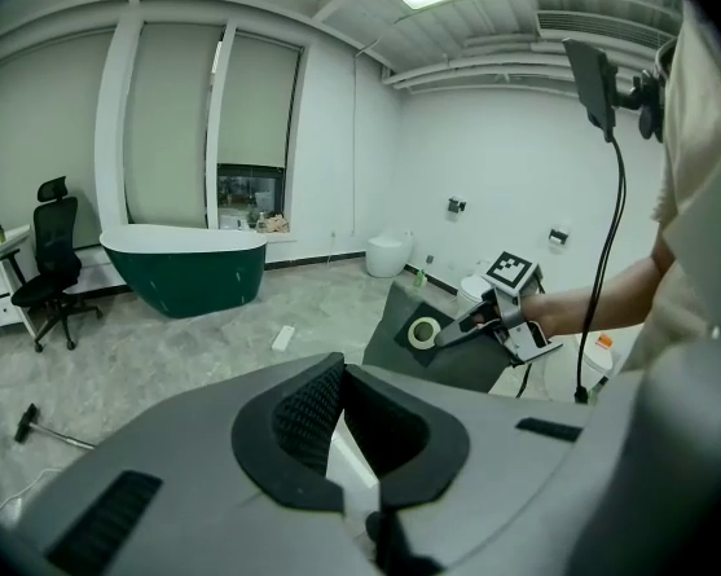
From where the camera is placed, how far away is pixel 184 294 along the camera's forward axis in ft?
3.47

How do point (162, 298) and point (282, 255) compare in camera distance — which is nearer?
point (162, 298)

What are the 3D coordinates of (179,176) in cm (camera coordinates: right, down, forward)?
(-163.2, -99.2, 117.1)

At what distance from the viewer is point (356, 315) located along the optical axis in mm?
1691

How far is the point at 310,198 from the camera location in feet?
6.70

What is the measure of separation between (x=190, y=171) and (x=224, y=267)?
1.09m

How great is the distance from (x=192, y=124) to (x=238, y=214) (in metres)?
1.01

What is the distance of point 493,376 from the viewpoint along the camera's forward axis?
23.4 centimetres

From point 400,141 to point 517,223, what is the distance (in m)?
1.87

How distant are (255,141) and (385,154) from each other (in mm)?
1697

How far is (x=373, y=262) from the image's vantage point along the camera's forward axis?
7.783ft

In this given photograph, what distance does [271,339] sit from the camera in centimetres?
124.3

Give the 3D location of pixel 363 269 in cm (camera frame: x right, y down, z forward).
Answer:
(3.6, -24.0, 257.6)

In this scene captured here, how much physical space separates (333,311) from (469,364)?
1.47 m

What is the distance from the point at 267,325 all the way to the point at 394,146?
9.123ft

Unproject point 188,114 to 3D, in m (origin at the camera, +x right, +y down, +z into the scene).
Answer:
(-1.486, -1.509, 0.936)

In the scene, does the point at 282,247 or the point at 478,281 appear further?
the point at 282,247

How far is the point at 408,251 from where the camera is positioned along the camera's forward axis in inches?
98.24

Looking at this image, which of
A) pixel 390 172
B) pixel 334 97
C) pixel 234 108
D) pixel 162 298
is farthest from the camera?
pixel 390 172

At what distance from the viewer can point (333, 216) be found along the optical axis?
2347mm

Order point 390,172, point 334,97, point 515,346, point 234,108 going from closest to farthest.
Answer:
point 515,346 → point 234,108 → point 334,97 → point 390,172

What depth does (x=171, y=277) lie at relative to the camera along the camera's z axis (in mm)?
933

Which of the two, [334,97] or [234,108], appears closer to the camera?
[234,108]
